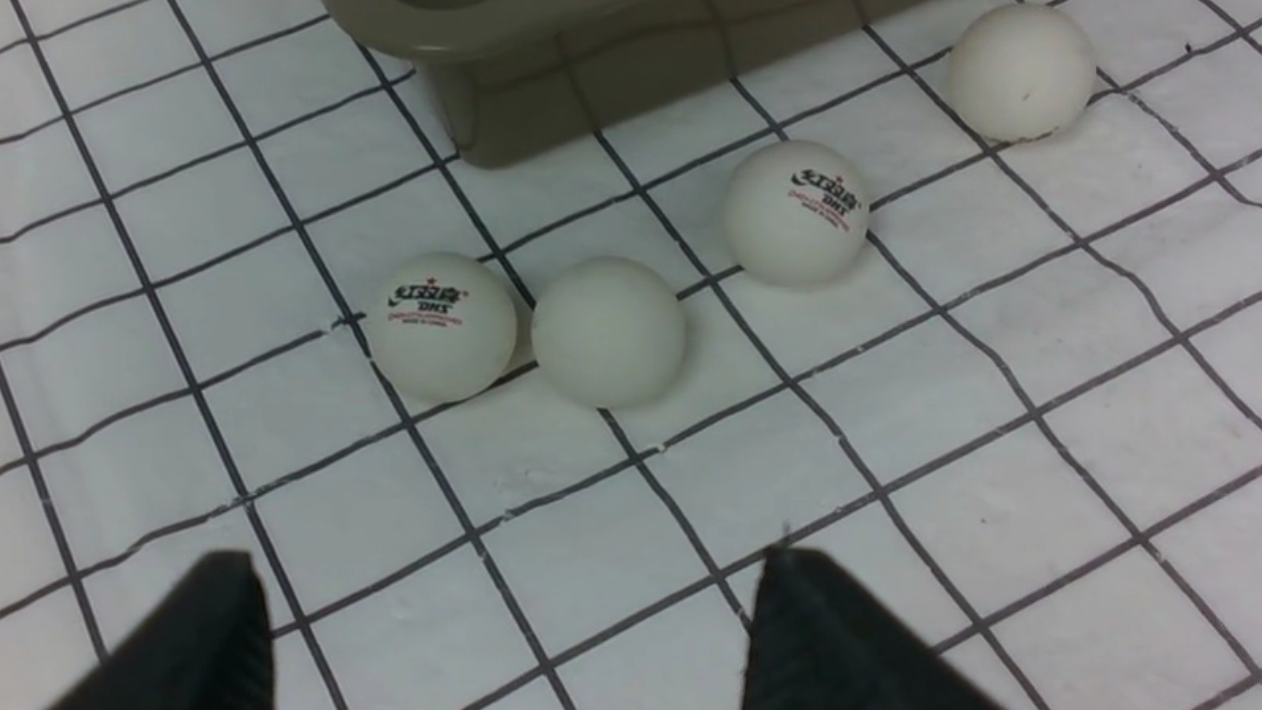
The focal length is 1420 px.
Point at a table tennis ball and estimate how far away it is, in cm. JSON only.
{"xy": [606, 318], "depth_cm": 35.6}
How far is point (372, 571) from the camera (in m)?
0.36
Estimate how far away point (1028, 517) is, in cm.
35.3
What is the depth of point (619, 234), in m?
0.41
